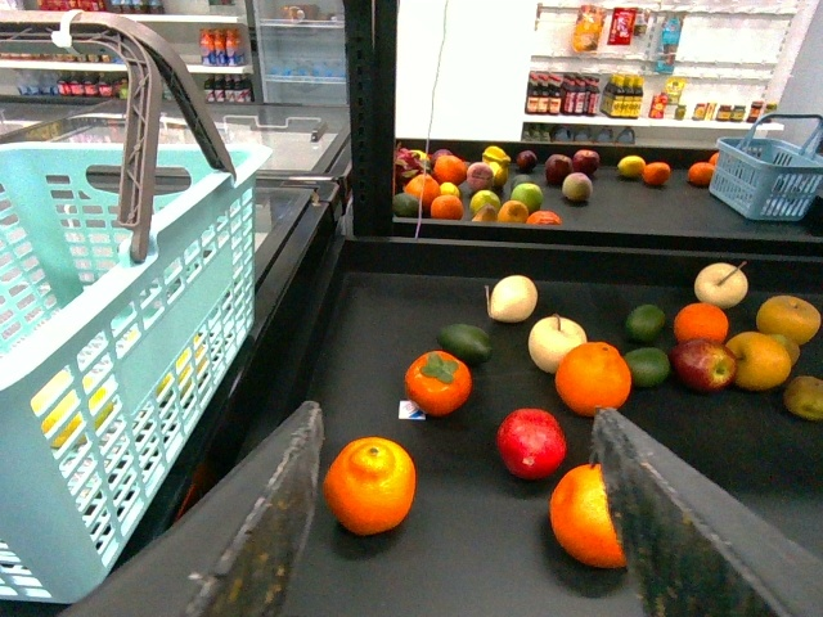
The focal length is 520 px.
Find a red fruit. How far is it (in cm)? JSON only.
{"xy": [530, 433], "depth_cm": 57.4}
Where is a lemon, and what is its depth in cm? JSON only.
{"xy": [630, 167], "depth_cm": 162.4}
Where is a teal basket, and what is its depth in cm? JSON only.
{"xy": [118, 347], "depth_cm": 29.3}
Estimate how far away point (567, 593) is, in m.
0.483
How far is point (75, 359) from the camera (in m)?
0.251
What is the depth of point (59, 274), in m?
0.541
